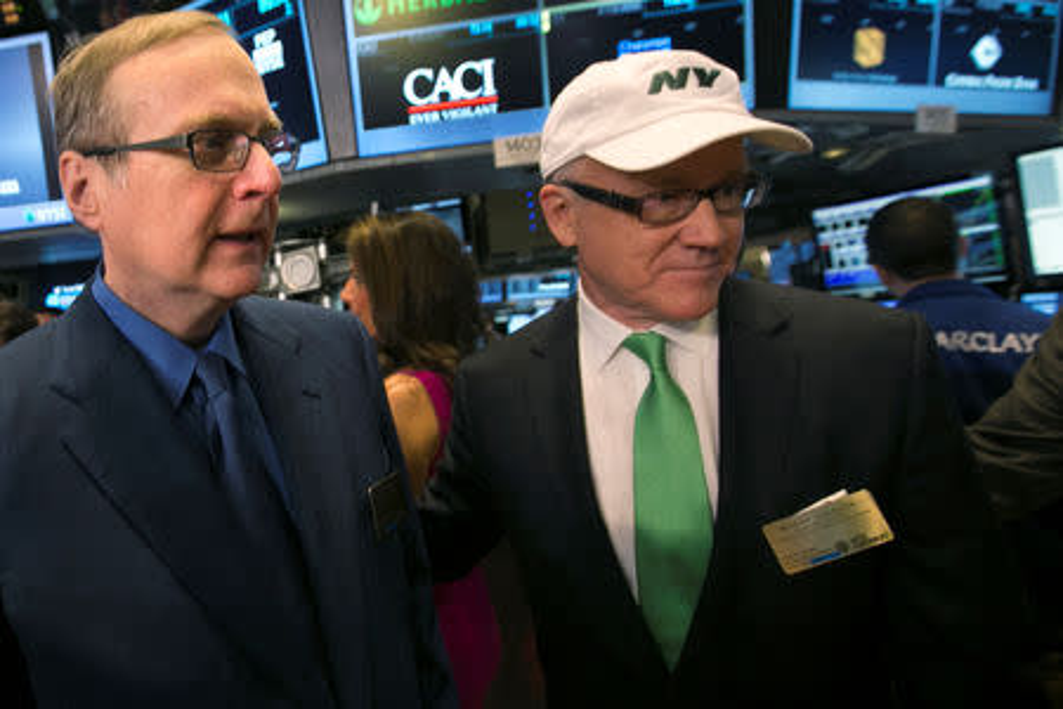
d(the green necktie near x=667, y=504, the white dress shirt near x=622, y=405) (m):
0.11
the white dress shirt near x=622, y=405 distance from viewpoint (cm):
74
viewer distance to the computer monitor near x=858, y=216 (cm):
178
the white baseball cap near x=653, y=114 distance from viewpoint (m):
0.68
